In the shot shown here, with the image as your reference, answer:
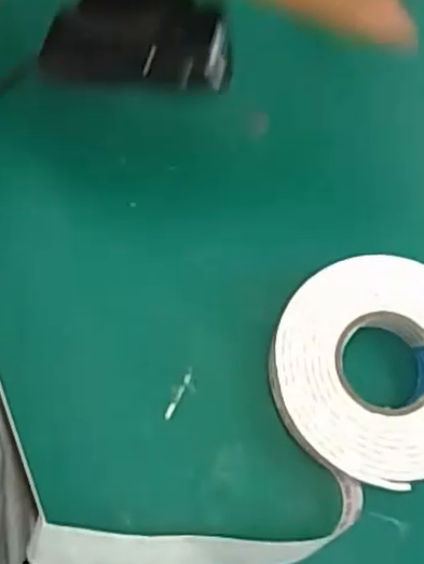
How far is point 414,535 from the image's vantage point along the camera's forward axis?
31.1cm

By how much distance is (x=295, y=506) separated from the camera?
309 millimetres

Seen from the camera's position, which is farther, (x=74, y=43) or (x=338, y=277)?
(x=338, y=277)

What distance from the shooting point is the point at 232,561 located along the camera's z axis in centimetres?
29.2

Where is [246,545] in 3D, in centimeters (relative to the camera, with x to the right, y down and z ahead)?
(1.3, 10.1, 28.6)

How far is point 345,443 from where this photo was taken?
0.983 feet

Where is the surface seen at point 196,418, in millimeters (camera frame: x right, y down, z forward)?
(-7, 59, 316)

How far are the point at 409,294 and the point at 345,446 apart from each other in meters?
0.071

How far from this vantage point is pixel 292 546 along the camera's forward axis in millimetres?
288

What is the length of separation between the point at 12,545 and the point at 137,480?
0.199m

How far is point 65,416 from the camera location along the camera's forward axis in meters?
0.314

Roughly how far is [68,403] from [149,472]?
0.151ft

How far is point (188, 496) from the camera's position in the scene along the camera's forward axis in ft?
0.996

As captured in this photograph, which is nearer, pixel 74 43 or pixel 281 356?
pixel 74 43

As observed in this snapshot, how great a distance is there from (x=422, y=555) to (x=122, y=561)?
123 mm

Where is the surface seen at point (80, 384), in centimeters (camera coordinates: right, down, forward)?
(-5.9, 4.5, 31.9)

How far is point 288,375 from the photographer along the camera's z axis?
30.5 cm

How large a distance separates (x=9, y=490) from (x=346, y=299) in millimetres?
268

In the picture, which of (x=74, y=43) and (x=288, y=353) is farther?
(x=288, y=353)

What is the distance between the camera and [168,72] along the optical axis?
0.264m

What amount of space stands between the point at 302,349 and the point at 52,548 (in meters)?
0.131
